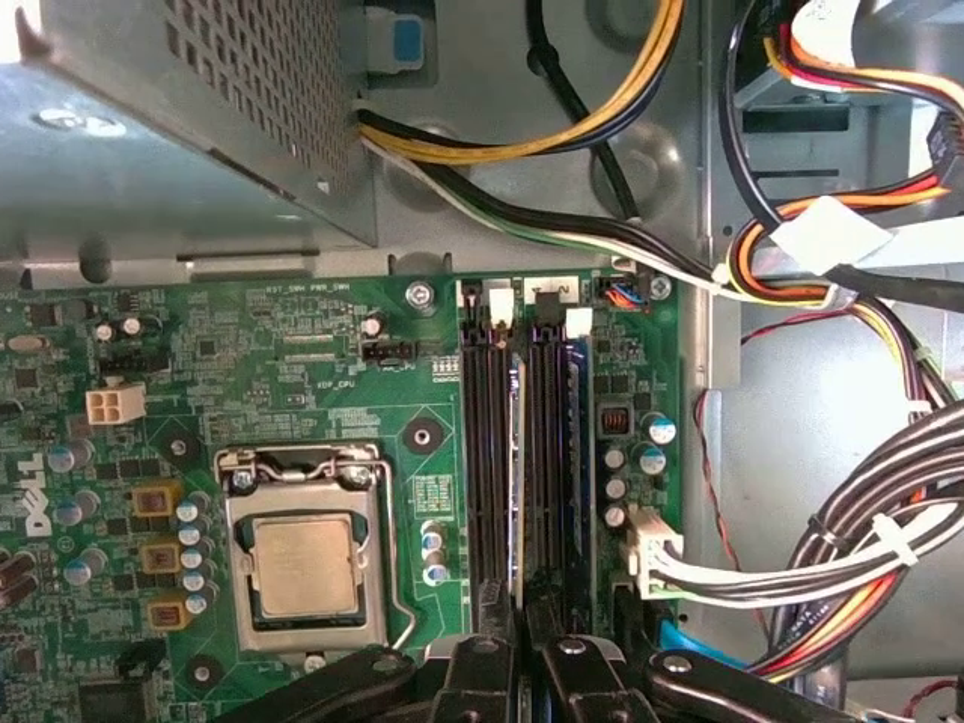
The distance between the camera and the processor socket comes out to 183 mm.
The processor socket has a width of 31 mm.
